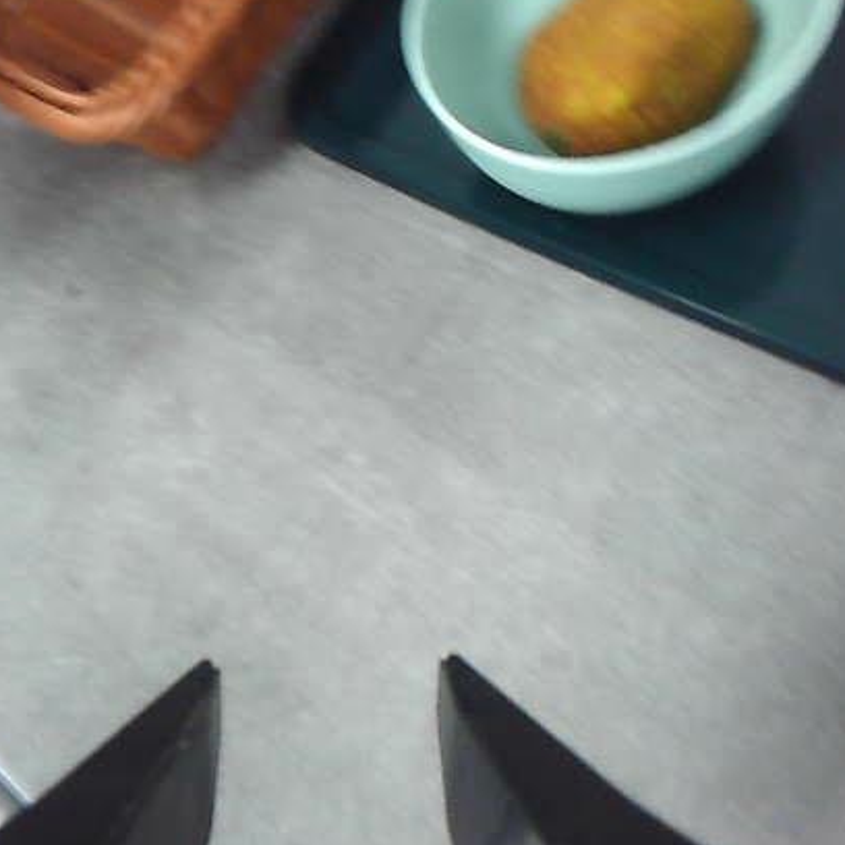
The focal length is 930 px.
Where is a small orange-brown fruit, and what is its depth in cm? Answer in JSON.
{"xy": [647, 48], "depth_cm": 27.4}
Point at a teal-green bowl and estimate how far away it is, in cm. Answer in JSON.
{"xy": [467, 21], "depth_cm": 30.8}
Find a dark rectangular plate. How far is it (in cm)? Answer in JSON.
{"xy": [827, 251], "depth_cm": 28.5}
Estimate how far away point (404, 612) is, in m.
0.295
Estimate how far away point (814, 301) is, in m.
0.281
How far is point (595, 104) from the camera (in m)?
0.279
